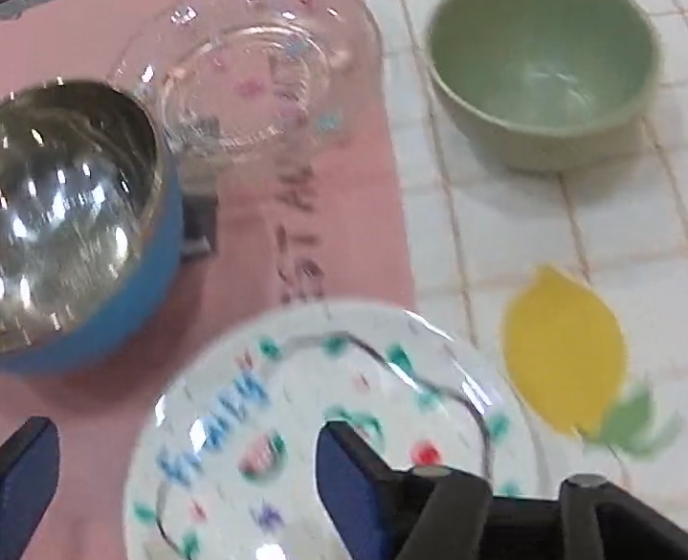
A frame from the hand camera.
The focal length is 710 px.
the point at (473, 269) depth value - 283 mm
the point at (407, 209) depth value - 302 mm
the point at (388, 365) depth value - 262 mm
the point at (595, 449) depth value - 241 mm
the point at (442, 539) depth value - 81 mm
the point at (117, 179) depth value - 279 mm
